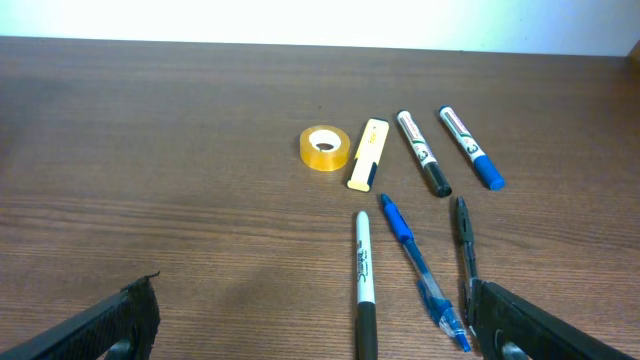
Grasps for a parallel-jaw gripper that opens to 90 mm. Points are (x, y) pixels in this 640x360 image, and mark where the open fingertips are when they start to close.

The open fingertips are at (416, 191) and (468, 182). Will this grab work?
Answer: No

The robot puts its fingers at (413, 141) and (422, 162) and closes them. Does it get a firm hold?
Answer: No

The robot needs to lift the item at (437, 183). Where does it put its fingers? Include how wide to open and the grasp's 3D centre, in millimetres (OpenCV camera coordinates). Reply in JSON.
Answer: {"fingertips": [[402, 152], [433, 150]], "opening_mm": 36, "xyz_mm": [112, -30, 360]}

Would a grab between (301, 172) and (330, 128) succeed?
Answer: Yes

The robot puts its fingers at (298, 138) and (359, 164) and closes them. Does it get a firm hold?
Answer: No

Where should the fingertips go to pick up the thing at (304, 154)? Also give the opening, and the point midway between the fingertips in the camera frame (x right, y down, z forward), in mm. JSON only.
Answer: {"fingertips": [[290, 149], [357, 152]], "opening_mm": 72, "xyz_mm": [8, -31, 355]}

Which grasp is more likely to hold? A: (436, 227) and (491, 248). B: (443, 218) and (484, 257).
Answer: A

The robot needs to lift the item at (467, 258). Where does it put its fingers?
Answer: [[444, 234], [483, 240]]

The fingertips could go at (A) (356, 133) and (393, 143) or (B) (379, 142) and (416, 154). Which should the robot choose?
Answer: A

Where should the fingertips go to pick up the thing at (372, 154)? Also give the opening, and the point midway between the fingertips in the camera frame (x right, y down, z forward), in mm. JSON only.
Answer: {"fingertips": [[353, 141], [390, 152]], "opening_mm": 44, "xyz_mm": [61, -36, 364]}

